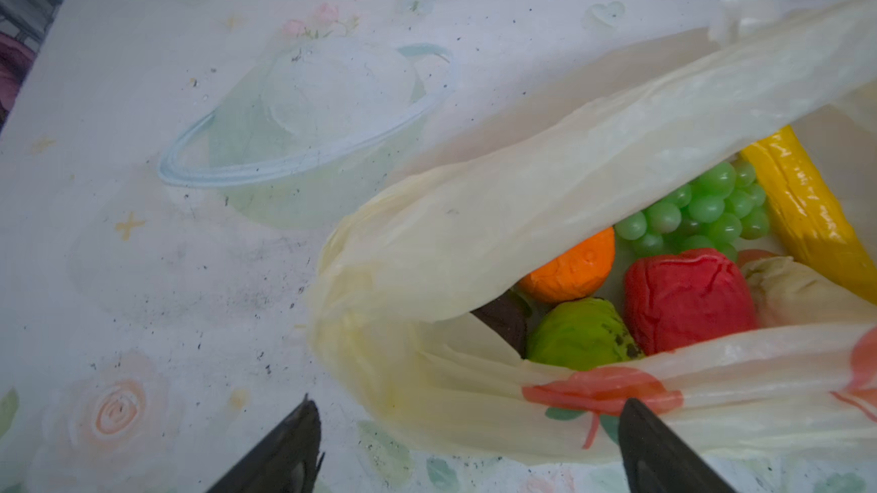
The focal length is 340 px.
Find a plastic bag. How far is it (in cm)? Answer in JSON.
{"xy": [827, 386], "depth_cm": 12.3}
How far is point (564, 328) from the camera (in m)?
0.180
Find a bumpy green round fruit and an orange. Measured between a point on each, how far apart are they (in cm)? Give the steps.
Bumpy green round fruit: pixel (582, 338), depth ≈ 17.2 cm
Orange: pixel (572, 275), depth ≈ 19.9 cm
Difference in the image plane ≈ 2.7 cm
Depth difference = 19.9 − 17.2 = 2.7 cm
Distance = √(difference in the image plane² + depth difference²) = √(2.7² + 2.7²) = 3.8 cm
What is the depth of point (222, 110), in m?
0.315
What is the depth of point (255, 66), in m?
0.333
